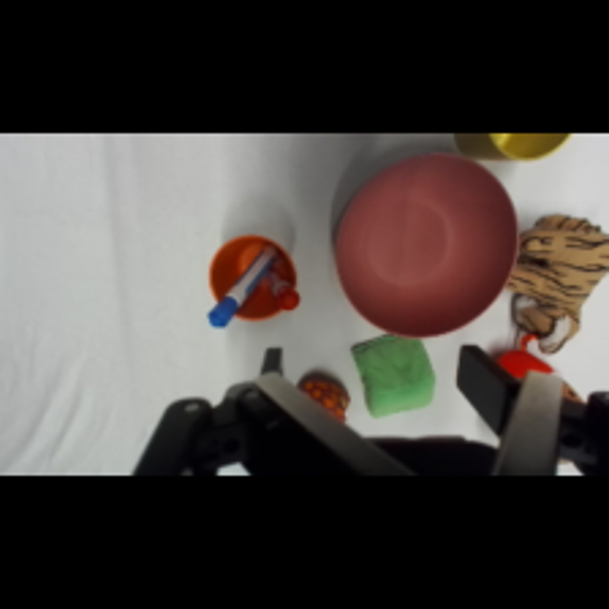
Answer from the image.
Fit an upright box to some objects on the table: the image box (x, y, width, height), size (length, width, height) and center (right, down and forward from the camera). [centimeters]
1. pink bowl: [337, 155, 182, 182]; [16.8, 16.7, 6.0]; [11.8, -5.8, 34.6] cm

